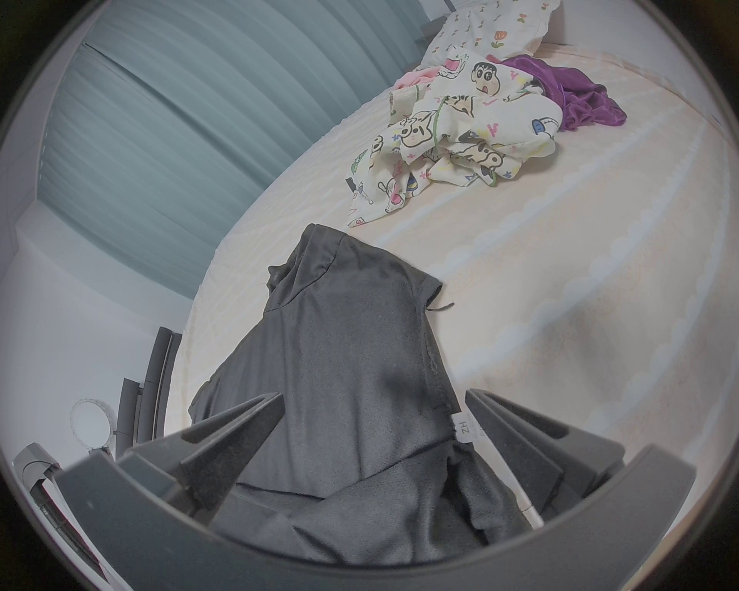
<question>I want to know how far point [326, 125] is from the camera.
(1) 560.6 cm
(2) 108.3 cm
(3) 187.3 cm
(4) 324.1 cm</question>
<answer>(2)</answer>
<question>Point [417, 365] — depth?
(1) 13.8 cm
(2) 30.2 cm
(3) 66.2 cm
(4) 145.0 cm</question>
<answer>(1)</answer>
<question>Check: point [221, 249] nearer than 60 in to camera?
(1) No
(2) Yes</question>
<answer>(2)</answer>
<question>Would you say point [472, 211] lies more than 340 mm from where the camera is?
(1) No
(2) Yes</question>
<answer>(1)</answer>
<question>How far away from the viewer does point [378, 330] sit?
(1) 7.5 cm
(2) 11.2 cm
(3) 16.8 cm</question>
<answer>(3)</answer>
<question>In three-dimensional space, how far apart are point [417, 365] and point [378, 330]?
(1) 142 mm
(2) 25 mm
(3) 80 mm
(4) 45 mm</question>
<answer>(4)</answer>
